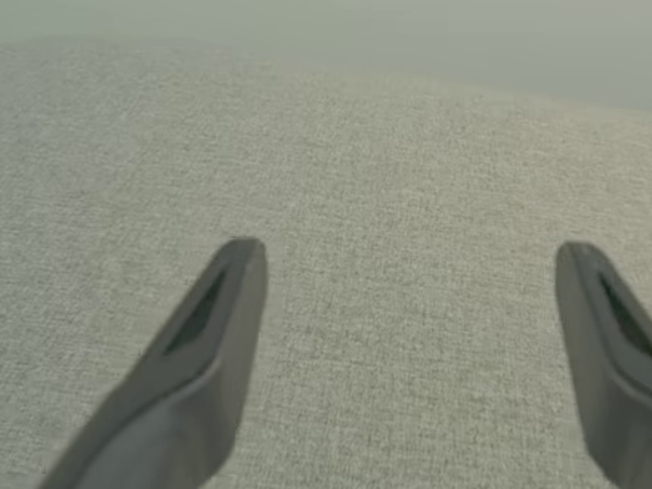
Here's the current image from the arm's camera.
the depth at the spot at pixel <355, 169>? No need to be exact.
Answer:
35 centimeters
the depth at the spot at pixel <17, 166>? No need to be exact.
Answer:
34 centimeters
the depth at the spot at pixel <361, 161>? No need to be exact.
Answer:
36 centimeters
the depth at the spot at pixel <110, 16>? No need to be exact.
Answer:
81 centimeters
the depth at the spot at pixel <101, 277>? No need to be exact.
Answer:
28 centimeters
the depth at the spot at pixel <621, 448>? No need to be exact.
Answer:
8 centimeters
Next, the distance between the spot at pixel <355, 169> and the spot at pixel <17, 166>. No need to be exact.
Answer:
16 centimeters
